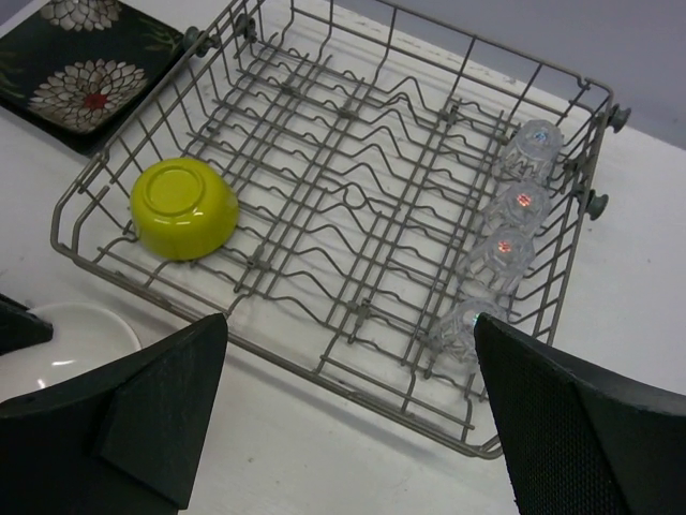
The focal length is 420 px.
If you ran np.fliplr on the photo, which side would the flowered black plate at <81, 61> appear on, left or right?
right
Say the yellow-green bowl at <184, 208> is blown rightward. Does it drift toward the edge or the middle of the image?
the middle
